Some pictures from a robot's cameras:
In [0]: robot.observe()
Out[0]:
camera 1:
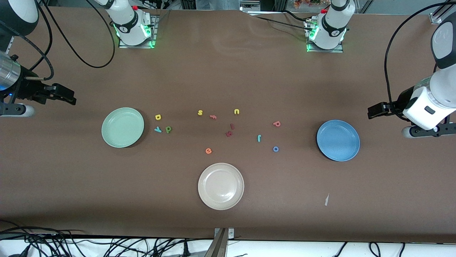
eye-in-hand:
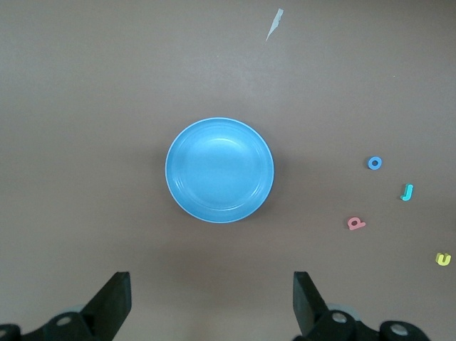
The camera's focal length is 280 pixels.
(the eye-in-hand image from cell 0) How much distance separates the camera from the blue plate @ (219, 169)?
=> roughly 0.521 m
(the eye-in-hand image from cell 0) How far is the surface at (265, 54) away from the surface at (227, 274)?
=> roughly 0.435 m
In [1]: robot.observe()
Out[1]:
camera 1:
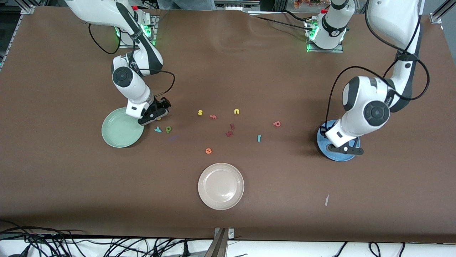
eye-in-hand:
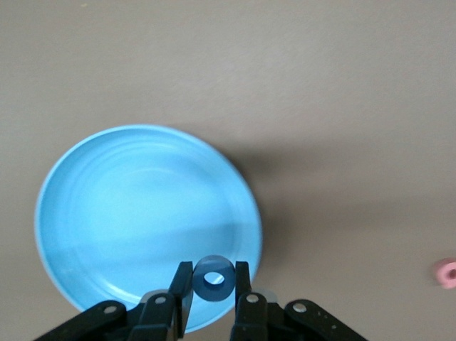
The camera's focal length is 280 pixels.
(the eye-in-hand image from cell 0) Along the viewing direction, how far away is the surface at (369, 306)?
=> roughly 0.588 m
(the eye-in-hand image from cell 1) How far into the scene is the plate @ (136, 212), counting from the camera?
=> roughly 0.256 m
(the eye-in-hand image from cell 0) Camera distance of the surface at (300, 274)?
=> roughly 0.151 m
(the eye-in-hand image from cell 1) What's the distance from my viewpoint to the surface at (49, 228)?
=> roughly 0.247 m
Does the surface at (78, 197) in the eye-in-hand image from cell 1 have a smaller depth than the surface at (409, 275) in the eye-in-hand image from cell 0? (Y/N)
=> Y
